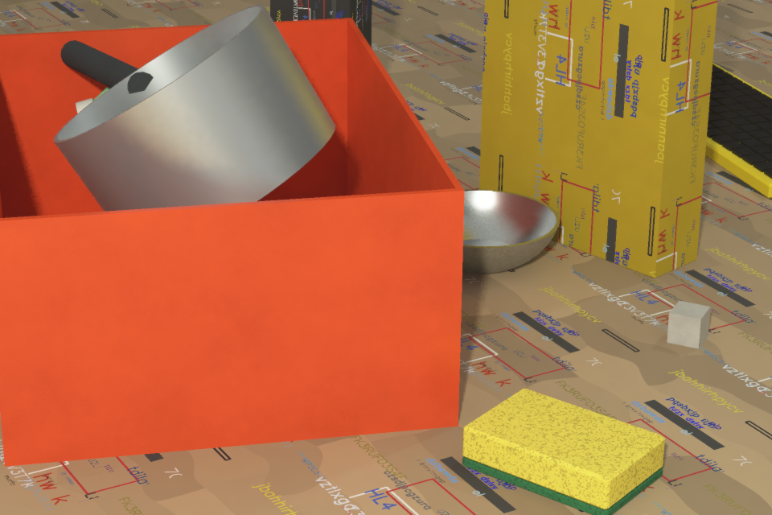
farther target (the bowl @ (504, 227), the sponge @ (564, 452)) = bowl
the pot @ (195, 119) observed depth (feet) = 4.0
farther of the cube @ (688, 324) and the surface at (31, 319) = cube @ (688, 324)
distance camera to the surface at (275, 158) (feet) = 4.0
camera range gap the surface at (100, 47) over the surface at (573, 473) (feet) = 1.2
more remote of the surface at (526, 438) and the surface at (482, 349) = surface at (482, 349)
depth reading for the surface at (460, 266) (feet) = 4.0
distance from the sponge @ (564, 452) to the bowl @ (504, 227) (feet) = 1.3
